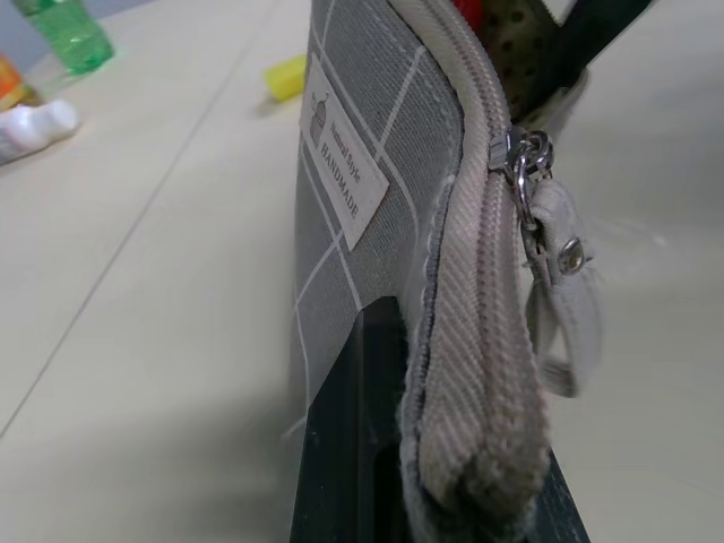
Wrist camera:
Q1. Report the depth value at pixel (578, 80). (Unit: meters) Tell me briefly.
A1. The z-distance from the camera to pixel (578, 80) is 0.147 m.

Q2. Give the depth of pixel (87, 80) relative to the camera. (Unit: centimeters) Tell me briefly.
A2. The depth of pixel (87, 80) is 50.5 cm.

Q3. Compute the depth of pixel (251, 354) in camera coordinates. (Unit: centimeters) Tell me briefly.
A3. Pixel (251, 354) appears at a camera distance of 17.8 cm.

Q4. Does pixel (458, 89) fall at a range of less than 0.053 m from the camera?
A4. No

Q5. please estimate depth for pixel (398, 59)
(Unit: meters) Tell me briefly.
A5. Pixel (398, 59) lies at roughly 0.091 m from the camera.

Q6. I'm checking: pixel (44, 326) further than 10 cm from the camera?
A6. Yes

